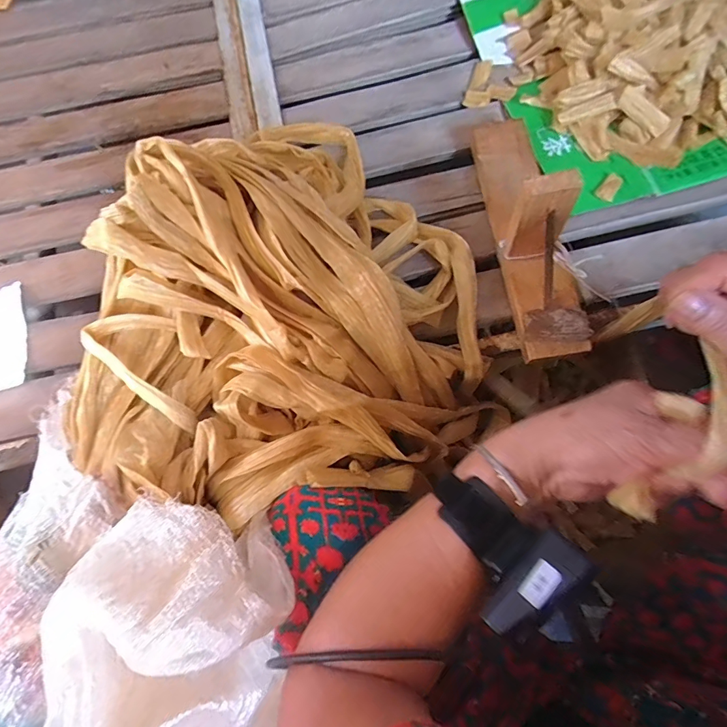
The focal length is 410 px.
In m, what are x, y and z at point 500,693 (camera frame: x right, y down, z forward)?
(0.108, 0.262, 0.325)

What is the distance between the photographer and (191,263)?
38.8cm

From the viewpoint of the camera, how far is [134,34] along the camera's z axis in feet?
1.895

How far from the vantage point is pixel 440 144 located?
492mm

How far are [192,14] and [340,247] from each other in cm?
49.2

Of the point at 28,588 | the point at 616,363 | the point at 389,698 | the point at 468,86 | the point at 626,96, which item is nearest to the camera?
the point at 389,698

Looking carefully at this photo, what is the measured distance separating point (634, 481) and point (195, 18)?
76.6 centimetres

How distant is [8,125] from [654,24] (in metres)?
0.790

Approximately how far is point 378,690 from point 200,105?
2.136ft

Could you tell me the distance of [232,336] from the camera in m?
0.411

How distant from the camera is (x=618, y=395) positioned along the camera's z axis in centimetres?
25.1

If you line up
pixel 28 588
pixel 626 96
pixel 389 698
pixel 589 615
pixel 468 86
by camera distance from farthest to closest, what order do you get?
pixel 589 615 → pixel 468 86 → pixel 626 96 → pixel 28 588 → pixel 389 698

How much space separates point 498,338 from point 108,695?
0.427m

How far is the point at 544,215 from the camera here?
350mm

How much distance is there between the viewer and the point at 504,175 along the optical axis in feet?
1.456

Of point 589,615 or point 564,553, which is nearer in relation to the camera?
point 564,553

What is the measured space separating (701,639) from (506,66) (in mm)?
634

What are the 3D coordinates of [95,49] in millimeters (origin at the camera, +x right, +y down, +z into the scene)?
(-373, -437, 570)

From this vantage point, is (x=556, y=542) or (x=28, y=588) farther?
(x=28, y=588)

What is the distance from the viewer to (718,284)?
241mm

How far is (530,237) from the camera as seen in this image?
0.377 metres

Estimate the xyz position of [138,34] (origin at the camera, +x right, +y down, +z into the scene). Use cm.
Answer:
(-31.6, -46.2, 57.6)
